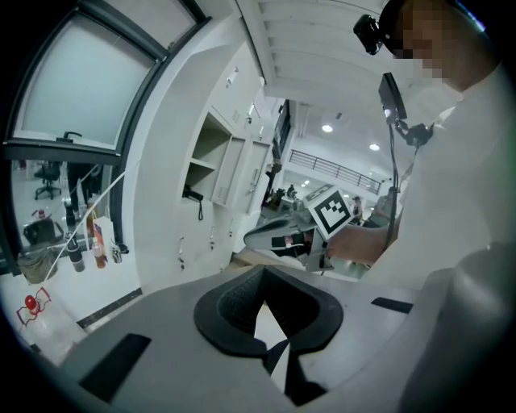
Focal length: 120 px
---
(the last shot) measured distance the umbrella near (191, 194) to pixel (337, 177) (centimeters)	662
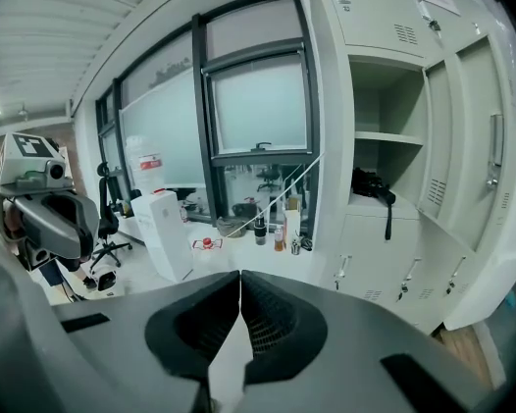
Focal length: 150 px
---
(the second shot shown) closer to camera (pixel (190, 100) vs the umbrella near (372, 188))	umbrella near (372, 188)
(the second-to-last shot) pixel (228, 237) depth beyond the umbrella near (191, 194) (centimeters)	54
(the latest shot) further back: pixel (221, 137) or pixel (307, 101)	pixel (221, 137)
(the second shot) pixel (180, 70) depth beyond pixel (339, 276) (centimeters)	57
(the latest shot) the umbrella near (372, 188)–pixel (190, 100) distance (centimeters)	158
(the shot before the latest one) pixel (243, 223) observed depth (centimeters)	137
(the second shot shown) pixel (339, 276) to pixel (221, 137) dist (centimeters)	132
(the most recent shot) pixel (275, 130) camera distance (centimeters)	108
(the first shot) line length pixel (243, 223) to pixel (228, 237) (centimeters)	28
